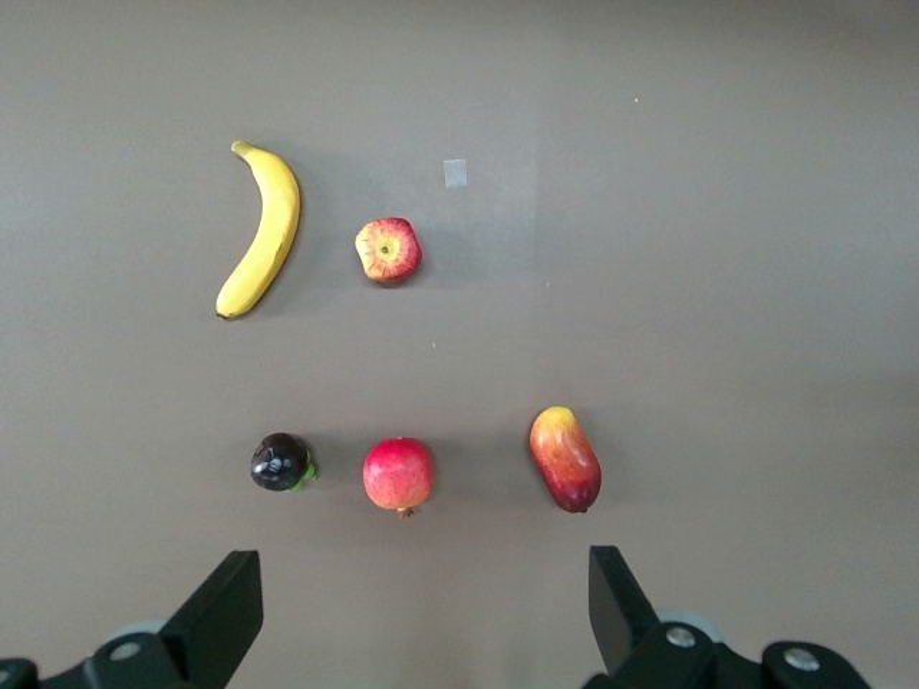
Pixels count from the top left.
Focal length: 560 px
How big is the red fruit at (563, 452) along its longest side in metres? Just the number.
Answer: 0.111
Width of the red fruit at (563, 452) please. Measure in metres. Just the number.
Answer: 0.059
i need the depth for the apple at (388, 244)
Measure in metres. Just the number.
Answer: 0.566
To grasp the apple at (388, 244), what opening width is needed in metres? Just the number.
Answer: 0.062
